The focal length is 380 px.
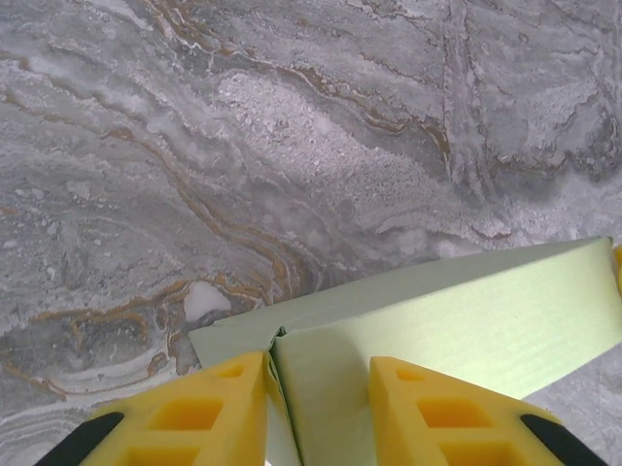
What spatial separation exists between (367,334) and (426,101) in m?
0.233

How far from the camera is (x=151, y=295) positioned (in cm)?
17.4

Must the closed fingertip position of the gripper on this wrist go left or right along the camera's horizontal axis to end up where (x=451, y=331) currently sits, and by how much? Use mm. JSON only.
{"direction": "right", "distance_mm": 37}

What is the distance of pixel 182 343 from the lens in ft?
0.572

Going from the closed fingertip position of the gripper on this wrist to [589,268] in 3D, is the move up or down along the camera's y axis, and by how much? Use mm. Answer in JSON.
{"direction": "up", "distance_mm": 22}

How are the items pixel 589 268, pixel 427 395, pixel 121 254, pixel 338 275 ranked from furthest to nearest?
1. pixel 338 275
2. pixel 121 254
3. pixel 589 268
4. pixel 427 395

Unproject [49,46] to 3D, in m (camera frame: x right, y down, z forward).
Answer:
(-0.128, -0.090, 0.181)

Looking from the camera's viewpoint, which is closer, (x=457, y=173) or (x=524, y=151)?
(x=457, y=173)

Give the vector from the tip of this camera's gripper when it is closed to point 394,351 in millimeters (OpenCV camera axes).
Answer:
(19, -4, 6)

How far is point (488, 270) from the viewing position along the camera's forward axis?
0.131 m

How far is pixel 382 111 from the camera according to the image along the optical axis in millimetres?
261

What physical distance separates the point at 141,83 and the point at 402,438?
0.668ft

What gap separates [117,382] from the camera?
0.160 metres

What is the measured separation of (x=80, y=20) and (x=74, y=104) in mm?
47

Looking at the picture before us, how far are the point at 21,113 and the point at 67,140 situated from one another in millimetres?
21

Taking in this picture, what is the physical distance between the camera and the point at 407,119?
0.269m

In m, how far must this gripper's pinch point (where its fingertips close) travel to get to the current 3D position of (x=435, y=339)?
0.035

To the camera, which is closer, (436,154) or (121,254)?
(121,254)

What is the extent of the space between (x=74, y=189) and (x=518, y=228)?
29.0 cm

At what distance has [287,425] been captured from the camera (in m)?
0.086

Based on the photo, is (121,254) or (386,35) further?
(386,35)

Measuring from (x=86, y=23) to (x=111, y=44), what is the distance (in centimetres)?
1.4

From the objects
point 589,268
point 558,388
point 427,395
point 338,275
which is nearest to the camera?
point 427,395

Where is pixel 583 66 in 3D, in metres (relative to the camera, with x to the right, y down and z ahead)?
(0.280, -0.175, 0.394)

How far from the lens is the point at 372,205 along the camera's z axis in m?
0.238

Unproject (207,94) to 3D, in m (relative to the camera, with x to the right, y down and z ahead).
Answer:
(-0.060, -0.077, 0.210)

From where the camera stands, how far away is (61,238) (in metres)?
0.164
